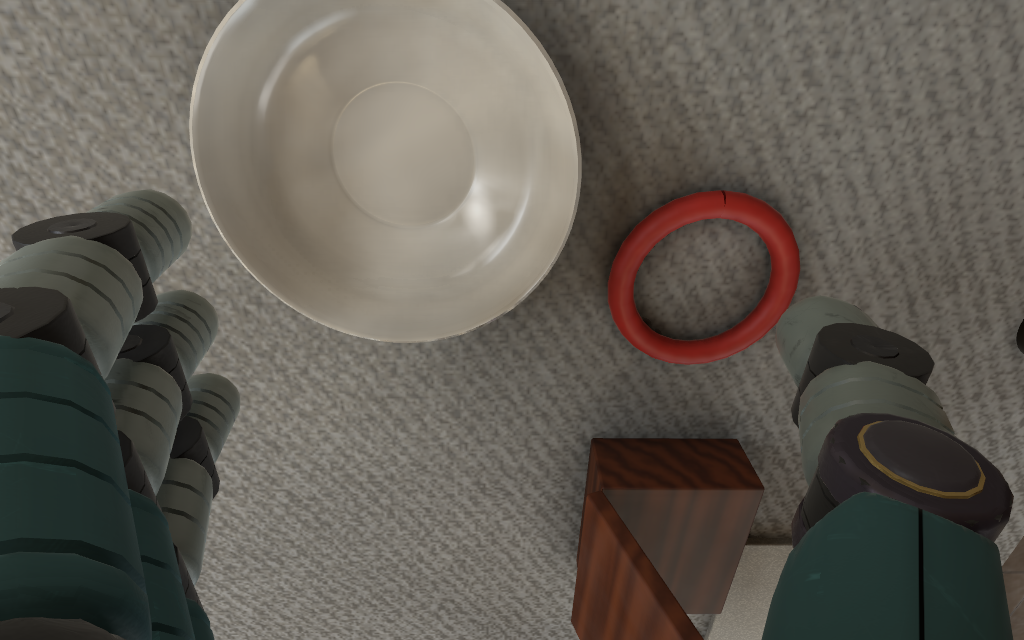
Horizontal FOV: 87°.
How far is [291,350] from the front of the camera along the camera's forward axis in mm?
359

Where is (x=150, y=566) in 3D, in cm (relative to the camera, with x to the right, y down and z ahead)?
(-6.8, 4.6, 10.2)

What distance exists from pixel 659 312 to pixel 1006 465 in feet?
1.059

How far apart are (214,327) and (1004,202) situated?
1.382 ft

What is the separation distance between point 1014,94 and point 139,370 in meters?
0.418

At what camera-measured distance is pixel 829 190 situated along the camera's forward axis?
31.2cm

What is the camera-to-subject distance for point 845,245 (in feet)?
1.081

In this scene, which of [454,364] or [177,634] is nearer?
[177,634]

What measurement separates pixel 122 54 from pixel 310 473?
291 millimetres

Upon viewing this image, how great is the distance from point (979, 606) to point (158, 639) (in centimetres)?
13.6

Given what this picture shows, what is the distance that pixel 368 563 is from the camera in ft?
1.533

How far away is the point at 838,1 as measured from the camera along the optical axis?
10.46 inches

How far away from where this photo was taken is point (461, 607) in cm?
50.0

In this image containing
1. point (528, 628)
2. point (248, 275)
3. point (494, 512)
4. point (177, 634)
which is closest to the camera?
point (177, 634)

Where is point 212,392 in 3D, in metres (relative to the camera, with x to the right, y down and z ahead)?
(-0.114, 0.028, 0.206)

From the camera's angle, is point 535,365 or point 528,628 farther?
point 528,628

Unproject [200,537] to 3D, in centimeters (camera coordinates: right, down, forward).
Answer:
(-9.2, 6.4, 15.9)

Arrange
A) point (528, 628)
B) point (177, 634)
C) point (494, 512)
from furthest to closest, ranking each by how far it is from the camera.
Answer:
point (528, 628), point (494, 512), point (177, 634)

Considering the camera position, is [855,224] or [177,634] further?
[855,224]

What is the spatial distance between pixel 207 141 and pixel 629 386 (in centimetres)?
28.8

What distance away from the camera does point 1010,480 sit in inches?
17.00

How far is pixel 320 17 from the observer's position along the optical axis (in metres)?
0.246

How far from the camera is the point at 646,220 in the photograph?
309mm
